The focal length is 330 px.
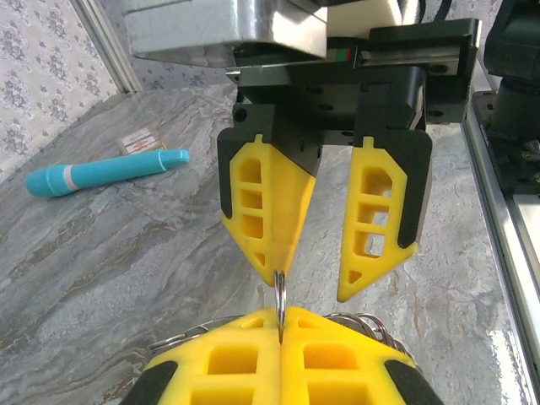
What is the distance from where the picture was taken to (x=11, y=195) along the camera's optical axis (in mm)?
527

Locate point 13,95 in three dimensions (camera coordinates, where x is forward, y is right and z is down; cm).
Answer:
(59.6, -47.4, -19.5)

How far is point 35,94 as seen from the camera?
63.4 centimetres

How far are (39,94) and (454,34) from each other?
0.76m

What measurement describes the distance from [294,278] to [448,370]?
5.38 inches

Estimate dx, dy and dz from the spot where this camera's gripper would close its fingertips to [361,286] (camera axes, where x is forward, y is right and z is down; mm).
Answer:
(31, 32, -4)

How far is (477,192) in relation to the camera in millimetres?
336

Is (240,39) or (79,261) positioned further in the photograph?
(79,261)

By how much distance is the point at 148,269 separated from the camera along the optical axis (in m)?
0.35

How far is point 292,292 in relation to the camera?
29.5 centimetres

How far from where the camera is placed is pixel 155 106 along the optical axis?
0.67 m

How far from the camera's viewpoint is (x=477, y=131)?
405 millimetres

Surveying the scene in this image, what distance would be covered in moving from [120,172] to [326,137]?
389mm

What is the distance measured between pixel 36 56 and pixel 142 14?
744 millimetres

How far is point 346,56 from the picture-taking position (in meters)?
0.12

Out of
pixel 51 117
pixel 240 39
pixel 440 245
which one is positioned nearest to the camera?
pixel 240 39

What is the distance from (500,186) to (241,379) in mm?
367

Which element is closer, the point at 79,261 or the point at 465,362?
the point at 465,362

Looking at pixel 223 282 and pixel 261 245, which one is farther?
pixel 223 282

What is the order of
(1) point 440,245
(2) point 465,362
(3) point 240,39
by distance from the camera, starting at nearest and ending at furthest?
(3) point 240,39 → (2) point 465,362 → (1) point 440,245

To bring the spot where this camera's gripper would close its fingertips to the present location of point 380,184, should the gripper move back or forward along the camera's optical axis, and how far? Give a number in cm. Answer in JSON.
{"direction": "forward", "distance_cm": 3.2}

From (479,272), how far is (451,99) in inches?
8.17

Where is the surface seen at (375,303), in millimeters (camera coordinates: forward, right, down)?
(273, 83, 83)

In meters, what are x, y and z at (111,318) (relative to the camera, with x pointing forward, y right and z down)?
(0.315, -0.156, 0.111)

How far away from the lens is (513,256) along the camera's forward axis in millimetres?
277

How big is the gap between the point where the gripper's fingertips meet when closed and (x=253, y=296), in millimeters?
215

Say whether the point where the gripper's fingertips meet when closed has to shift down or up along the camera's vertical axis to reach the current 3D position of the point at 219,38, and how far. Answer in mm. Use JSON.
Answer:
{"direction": "up", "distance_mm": 71}
